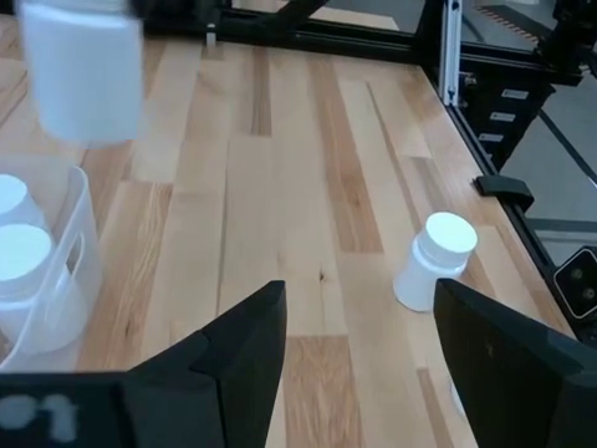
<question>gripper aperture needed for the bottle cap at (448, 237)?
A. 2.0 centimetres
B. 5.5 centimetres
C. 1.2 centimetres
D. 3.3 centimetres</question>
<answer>D. 3.3 centimetres</answer>
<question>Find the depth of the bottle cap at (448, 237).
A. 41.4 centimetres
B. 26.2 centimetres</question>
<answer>B. 26.2 centimetres</answer>
